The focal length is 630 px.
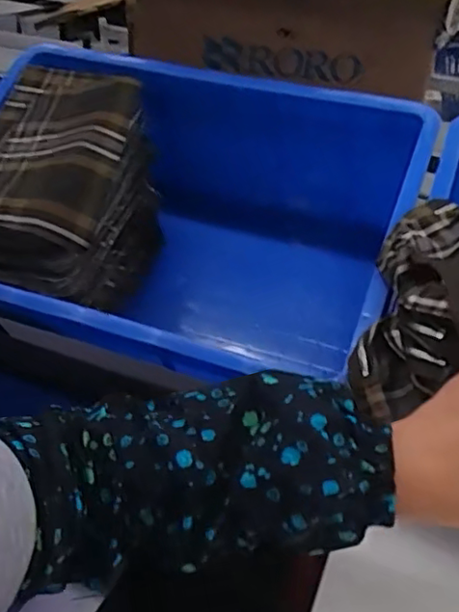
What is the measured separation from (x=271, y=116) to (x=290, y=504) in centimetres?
50.2

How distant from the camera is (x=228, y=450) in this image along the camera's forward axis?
1.250ft

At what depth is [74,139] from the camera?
67.7cm

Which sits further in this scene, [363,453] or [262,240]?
[262,240]

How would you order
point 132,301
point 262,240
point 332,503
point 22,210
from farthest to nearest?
point 262,240, point 132,301, point 22,210, point 332,503

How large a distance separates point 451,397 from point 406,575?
0.570 ft

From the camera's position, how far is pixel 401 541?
1.608ft

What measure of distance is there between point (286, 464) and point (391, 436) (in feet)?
0.217

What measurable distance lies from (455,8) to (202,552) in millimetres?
1583

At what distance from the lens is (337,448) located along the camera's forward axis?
35.6 cm

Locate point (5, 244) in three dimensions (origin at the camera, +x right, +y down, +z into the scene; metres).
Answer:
(-0.234, -0.065, 0.645)

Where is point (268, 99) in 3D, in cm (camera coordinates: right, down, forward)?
(4.3, -23.1, 71.7)

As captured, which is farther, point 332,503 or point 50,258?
point 50,258

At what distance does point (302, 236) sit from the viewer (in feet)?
2.704

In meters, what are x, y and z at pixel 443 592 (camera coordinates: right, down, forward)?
(0.159, 0.214, 0.468)

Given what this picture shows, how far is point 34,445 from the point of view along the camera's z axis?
0.357 m

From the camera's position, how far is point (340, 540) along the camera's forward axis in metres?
0.366

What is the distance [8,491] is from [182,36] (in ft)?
2.666

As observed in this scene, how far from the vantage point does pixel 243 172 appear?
0.784m

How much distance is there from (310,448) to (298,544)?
65 millimetres

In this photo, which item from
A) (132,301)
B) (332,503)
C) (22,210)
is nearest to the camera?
(332,503)

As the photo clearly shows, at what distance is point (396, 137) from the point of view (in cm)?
70.9
